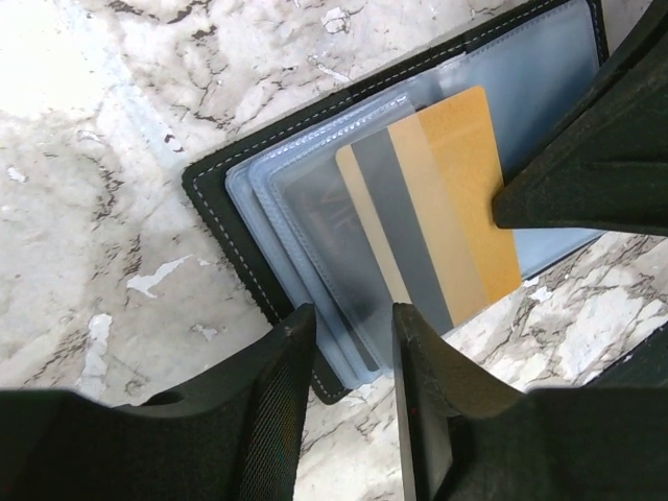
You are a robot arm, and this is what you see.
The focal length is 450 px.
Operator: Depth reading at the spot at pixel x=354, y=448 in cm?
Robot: 19.8 cm
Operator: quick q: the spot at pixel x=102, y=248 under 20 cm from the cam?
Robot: Yes
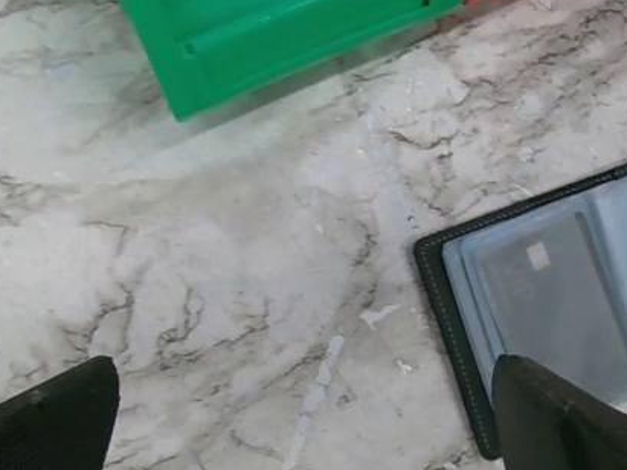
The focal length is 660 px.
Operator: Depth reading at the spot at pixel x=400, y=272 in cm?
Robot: 28.6 cm
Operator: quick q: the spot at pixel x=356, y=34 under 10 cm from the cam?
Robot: No
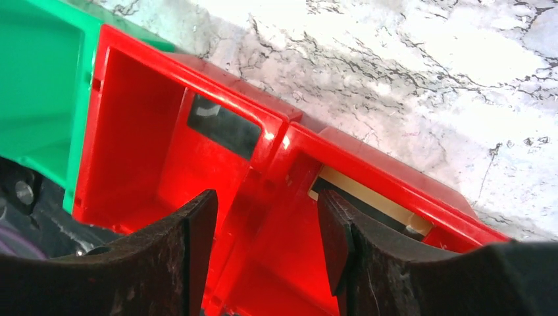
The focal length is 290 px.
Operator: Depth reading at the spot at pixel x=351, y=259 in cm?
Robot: 8.6 cm
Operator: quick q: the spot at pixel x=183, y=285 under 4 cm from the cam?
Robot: No
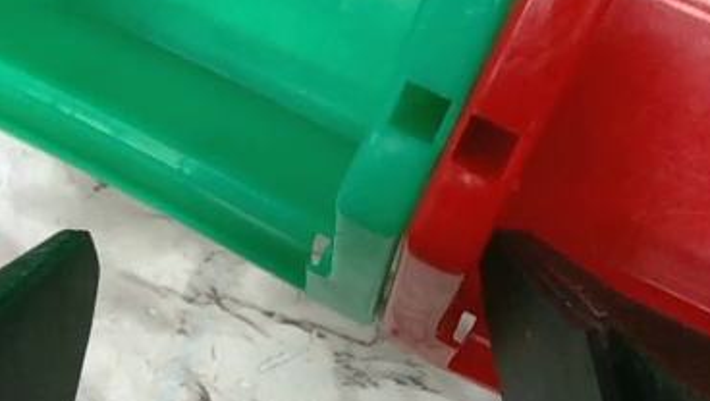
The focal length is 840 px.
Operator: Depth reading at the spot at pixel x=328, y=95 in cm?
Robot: 19.1 cm
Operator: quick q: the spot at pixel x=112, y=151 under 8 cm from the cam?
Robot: No
